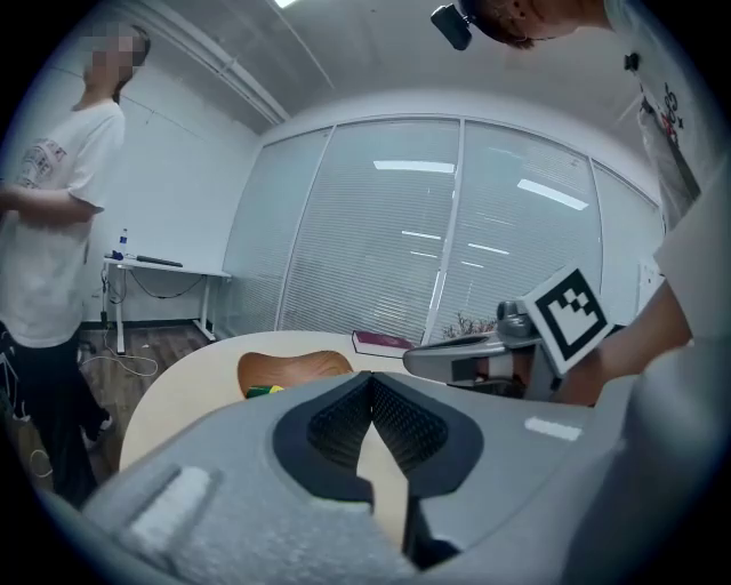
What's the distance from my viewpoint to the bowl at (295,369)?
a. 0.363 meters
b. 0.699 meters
a.

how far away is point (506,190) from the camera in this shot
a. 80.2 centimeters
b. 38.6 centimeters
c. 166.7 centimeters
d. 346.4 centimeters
a.

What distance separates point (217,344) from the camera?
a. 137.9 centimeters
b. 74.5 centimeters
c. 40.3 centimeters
c.

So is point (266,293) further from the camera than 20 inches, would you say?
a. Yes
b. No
a.

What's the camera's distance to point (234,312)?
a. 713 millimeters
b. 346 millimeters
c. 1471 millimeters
c.

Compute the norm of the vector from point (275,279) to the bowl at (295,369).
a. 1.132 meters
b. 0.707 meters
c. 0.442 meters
a.

